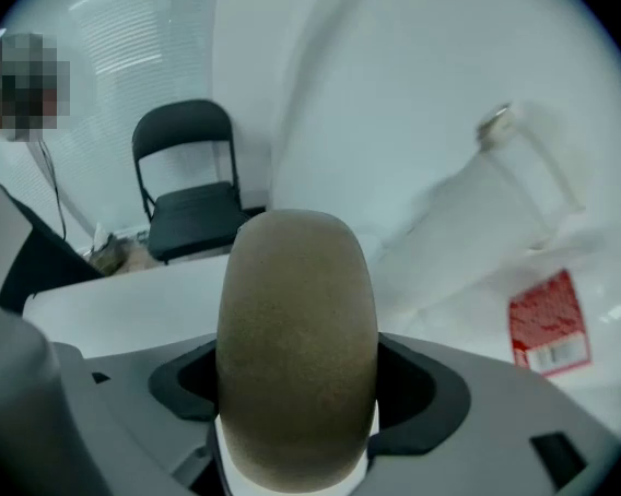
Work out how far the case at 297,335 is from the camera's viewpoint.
6.3 cm

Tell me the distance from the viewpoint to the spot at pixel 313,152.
40.7 cm

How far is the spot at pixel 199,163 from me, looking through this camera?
72.5 cm

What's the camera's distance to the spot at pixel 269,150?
79.3 cm

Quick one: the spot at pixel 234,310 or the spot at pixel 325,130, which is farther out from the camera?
the spot at pixel 325,130

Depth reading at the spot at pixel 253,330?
6.3 cm

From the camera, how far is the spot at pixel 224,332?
6.5 cm

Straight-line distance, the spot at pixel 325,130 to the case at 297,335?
41.0 cm

